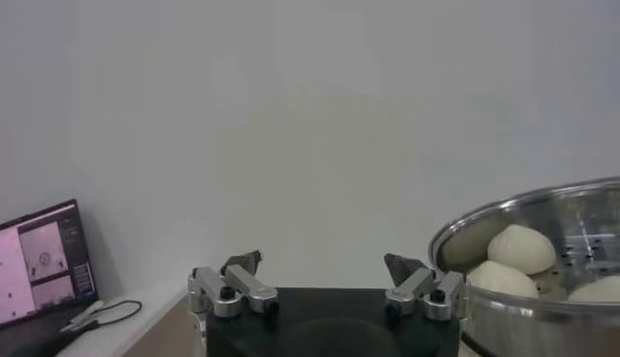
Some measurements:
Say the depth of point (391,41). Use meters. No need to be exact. 0.63 meters
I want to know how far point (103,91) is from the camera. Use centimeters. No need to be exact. 74 centimeters
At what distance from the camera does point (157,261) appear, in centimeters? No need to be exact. 75 centimeters
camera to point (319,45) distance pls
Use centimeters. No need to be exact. 66 centimeters
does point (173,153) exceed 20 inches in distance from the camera Yes
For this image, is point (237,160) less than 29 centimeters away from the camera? No
